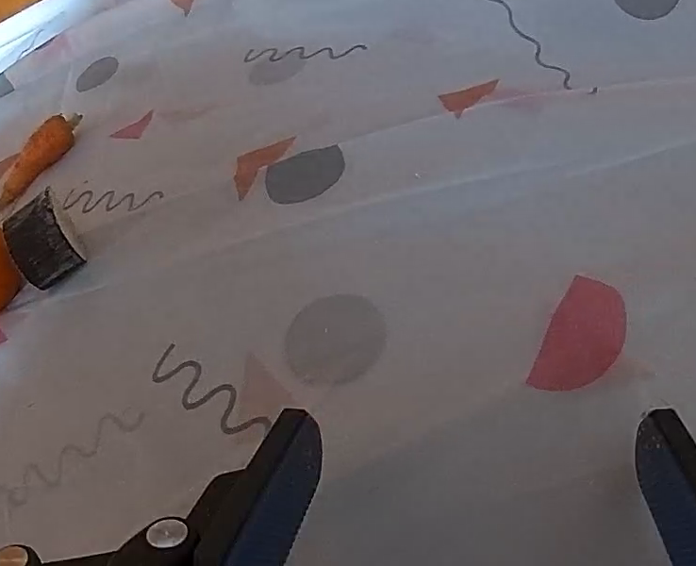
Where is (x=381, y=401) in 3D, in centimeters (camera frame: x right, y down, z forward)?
(0.8, 3.0, 14.5)

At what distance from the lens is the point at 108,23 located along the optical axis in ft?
1.059

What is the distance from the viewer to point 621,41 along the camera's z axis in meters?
0.202

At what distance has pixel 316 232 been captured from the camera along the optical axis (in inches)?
7.50

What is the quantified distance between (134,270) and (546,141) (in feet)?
0.509

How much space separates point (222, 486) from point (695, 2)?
23.2 centimetres

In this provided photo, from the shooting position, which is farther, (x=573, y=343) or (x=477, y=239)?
(x=477, y=239)

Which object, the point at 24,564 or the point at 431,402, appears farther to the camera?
the point at 431,402

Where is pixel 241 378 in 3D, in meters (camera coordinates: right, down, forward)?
(-0.031, 0.027, 0.163)

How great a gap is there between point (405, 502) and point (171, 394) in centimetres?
7.9

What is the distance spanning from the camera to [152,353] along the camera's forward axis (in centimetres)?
18.0

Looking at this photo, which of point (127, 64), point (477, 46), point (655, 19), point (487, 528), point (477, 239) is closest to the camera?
point (487, 528)

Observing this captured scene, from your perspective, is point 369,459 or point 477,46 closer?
point 369,459

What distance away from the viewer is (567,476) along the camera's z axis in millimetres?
118

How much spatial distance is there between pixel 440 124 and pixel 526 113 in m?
0.032

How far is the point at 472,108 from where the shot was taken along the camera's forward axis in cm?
20.9

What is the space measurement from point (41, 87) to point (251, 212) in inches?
9.47

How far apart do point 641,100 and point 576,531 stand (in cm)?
15.5

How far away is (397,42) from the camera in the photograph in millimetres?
254

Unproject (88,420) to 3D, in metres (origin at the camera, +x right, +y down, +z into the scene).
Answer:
(-0.085, 0.043, 0.170)

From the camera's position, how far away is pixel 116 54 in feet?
1.074

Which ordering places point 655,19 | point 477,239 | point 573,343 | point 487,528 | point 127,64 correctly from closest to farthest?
point 487,528 → point 573,343 → point 477,239 → point 655,19 → point 127,64

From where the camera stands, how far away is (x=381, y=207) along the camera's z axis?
0.189m
